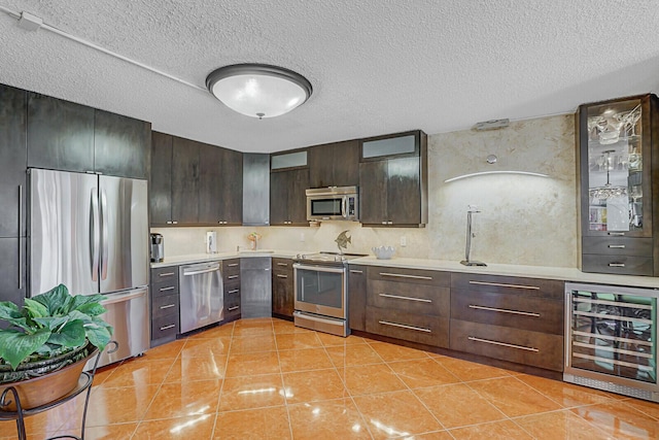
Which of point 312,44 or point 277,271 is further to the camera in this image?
point 277,271

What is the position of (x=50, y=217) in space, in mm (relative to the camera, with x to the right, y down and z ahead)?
(-2332, -17, 2672)

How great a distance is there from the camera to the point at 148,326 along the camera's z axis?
338 centimetres

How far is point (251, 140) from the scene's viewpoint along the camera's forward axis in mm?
4297

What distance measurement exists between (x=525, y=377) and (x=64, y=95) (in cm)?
472

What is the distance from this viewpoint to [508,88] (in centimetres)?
261

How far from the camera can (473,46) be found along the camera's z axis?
6.51 ft

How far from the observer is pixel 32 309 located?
1.17 meters

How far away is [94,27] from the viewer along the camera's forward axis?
177cm

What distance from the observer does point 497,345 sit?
9.93 feet

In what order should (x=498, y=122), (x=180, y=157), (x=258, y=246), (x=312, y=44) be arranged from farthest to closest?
(x=258, y=246) > (x=180, y=157) > (x=498, y=122) > (x=312, y=44)

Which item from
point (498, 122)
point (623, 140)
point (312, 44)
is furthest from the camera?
point (498, 122)

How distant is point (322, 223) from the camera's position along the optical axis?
491 centimetres

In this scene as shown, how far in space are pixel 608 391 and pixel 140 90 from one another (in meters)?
4.52

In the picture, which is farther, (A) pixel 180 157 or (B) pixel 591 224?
(A) pixel 180 157

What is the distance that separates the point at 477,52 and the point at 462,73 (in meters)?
0.30

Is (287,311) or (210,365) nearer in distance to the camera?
(210,365)

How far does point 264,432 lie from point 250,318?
256 centimetres

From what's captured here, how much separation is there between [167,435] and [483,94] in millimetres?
3487

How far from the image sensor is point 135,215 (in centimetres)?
326

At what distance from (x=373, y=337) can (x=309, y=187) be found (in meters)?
2.21

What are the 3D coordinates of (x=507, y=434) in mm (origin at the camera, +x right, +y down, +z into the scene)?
(1160, 1398, 2084)

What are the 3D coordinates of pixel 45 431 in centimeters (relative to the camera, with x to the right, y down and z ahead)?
(-186, 139, 210)
